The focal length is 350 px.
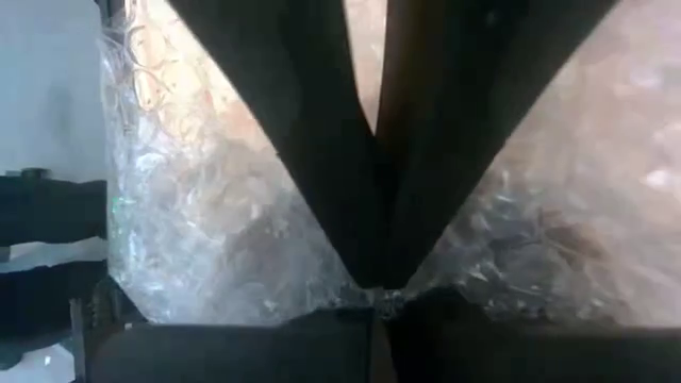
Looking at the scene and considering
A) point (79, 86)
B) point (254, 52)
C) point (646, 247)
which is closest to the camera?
point (254, 52)

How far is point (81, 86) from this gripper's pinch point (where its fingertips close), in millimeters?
169

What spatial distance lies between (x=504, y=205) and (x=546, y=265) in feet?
0.069

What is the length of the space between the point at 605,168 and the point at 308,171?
0.099 m

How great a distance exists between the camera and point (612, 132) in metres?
0.101

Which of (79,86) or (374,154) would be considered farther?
(79,86)

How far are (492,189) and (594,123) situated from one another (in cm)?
3.5

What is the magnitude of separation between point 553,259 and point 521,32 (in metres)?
0.091

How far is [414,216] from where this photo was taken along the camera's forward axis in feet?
0.180

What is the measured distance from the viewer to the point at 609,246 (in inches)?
3.94

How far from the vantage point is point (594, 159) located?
0.332 ft

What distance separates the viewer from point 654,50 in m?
0.098

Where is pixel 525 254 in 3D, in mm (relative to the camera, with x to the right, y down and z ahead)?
(55, 18, 102)

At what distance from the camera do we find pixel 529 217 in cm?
10.3

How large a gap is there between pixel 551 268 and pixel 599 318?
2.0 centimetres

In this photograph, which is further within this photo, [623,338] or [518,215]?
[518,215]

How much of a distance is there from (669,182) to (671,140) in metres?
0.012

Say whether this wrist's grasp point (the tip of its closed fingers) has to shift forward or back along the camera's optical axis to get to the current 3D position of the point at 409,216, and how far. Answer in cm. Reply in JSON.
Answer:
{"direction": "back", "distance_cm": 5.4}

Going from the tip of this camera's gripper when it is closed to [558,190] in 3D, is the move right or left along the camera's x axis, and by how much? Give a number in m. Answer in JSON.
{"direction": "right", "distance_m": 0.055}

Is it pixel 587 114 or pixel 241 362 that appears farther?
pixel 587 114

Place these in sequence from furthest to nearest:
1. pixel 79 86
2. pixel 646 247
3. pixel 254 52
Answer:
pixel 79 86
pixel 646 247
pixel 254 52

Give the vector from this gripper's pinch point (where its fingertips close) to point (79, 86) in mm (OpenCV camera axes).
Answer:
(-141, -72, 61)

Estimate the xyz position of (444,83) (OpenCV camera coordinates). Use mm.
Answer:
(11, -12, 37)

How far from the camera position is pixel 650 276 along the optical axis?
0.099 m

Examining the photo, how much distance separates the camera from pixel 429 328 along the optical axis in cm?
6.2

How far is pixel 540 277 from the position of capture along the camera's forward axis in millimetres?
101

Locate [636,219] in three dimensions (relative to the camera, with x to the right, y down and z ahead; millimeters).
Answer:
(86, 8, 99)
